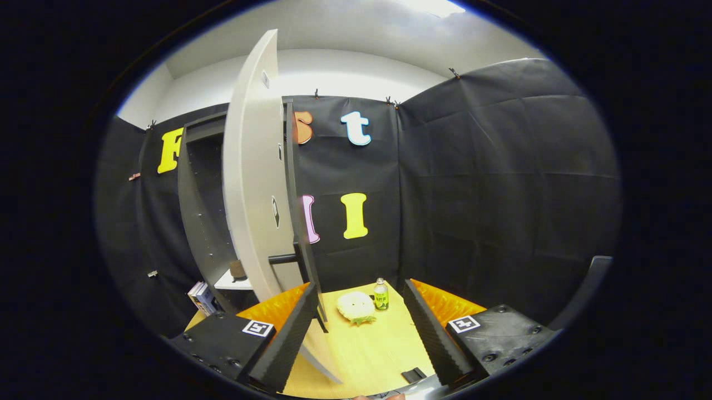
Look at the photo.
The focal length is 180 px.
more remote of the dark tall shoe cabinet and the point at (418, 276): point at (418, 276)
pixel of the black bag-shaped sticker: Black bag-shaped sticker not found
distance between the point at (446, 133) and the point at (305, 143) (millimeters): 729
